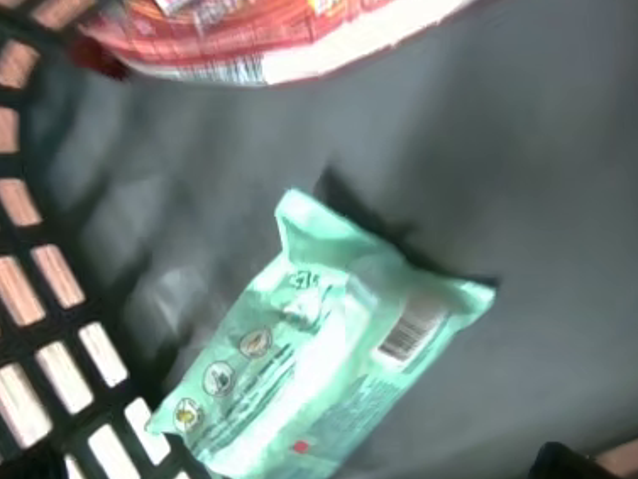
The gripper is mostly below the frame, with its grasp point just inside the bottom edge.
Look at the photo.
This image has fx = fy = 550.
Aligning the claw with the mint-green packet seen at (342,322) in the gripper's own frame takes 1.7 cm to the right and 2.2 cm down.
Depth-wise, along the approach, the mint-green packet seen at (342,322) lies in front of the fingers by 8.9 cm.
